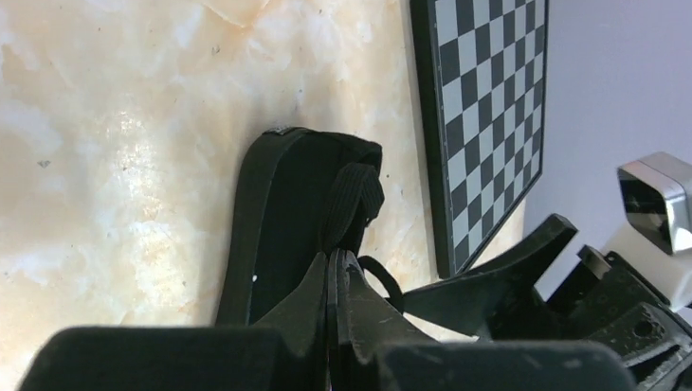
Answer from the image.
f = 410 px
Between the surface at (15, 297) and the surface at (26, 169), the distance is 55 millimeters.
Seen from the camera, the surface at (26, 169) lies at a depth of 164 millimeters.
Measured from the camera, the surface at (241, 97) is 238 millimeters away.
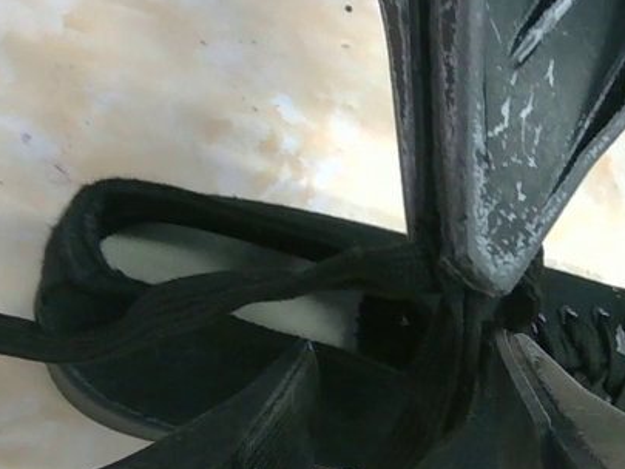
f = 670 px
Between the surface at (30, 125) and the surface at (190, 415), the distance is 103 millimeters.
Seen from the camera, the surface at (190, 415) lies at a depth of 168 millimeters.
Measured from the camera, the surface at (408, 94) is 111 millimeters away.
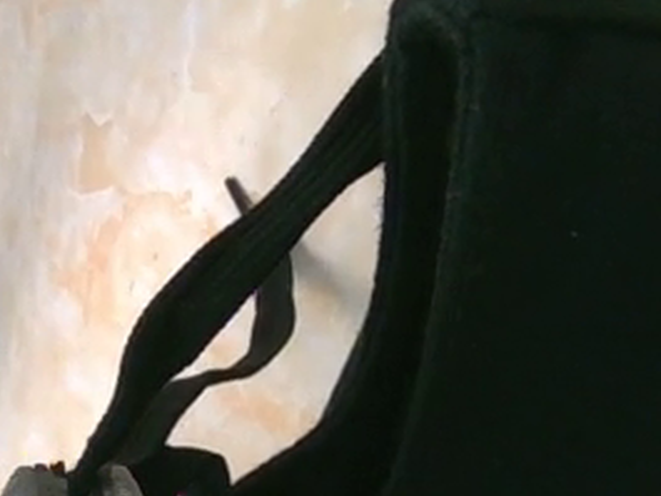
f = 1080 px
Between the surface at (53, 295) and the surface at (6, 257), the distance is 66 millimeters.
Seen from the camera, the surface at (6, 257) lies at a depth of 474 millimeters.
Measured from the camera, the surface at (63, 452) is 398 millimeters away.
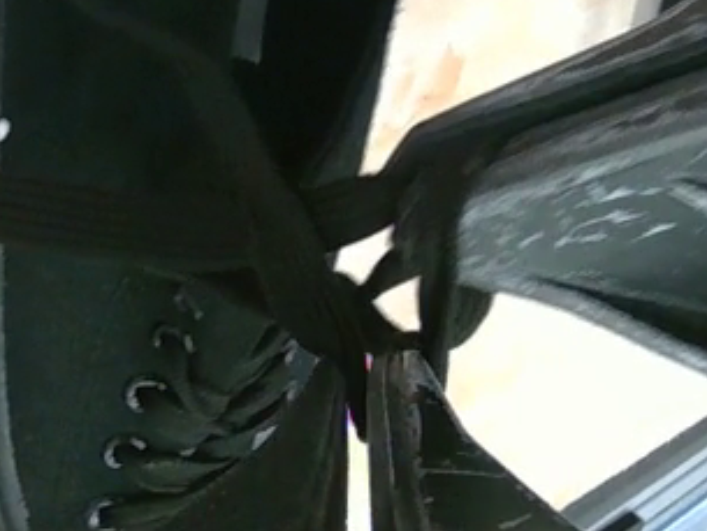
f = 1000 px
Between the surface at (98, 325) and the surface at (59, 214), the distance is 38 millimeters.
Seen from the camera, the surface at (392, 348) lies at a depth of 145 millimeters.
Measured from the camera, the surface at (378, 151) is 281 millimeters away.
